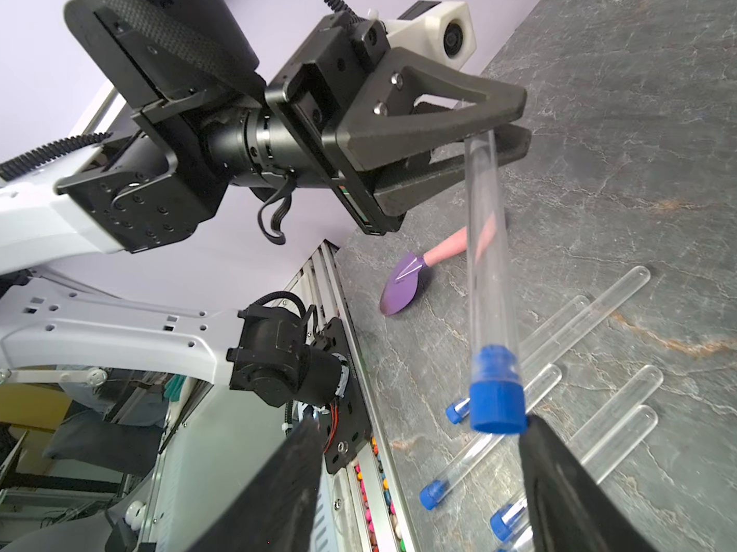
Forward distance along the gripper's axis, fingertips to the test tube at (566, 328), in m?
0.172 meters.
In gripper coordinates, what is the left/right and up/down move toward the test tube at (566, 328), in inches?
Right by 4.9 inches, down by 4.2 inches.
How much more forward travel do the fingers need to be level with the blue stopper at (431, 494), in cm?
11.4 centimeters.
